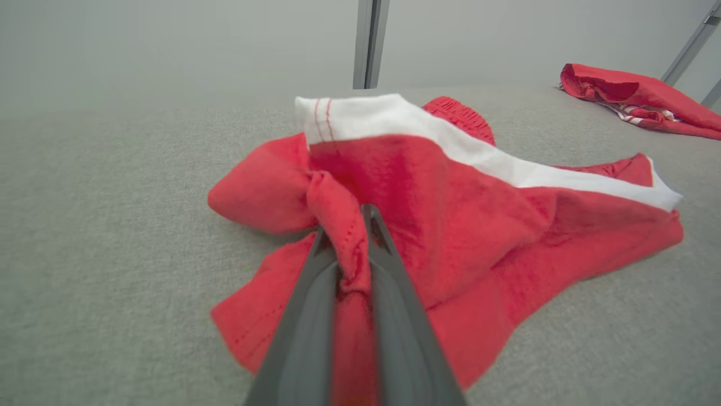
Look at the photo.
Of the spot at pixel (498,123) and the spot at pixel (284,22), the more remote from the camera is the spot at pixel (284,22).
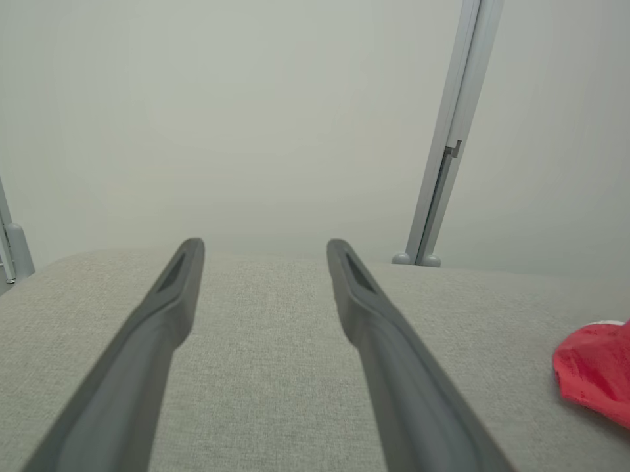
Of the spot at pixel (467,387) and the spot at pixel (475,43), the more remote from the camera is the spot at pixel (475,43).
